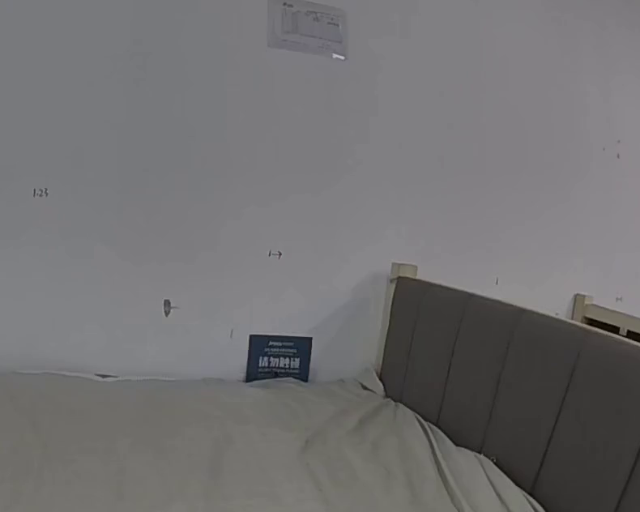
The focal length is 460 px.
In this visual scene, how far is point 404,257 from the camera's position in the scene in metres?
1.330

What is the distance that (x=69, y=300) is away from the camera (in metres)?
1.015

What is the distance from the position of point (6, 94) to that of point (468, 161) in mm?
1291

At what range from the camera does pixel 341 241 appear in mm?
1258

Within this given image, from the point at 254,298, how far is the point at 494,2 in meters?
1.285

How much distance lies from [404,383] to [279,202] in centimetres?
54.2

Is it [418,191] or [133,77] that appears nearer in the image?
[133,77]

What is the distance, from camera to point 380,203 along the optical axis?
129.2 centimetres

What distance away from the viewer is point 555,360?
657mm

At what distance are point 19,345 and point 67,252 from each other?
0.915 feet

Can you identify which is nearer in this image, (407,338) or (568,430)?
(568,430)

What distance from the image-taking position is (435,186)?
1.352m

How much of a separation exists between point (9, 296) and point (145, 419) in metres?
0.525

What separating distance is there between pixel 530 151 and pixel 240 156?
97.4cm

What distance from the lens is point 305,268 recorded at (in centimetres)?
122.7

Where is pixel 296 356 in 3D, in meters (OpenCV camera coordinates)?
(-0.059, 0.271, 1.231)

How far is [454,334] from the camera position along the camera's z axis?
3.041 feet

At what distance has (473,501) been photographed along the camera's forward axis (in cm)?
61.5

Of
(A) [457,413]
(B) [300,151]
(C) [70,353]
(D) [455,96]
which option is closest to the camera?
(A) [457,413]

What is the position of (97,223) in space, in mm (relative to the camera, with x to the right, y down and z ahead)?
(-532, -95, 1035)

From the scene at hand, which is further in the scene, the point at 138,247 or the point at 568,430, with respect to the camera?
the point at 138,247

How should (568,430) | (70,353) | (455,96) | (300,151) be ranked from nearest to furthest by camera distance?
(568,430)
(70,353)
(300,151)
(455,96)

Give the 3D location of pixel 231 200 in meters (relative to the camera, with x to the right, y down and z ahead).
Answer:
(-0.217, -0.142, 1.149)
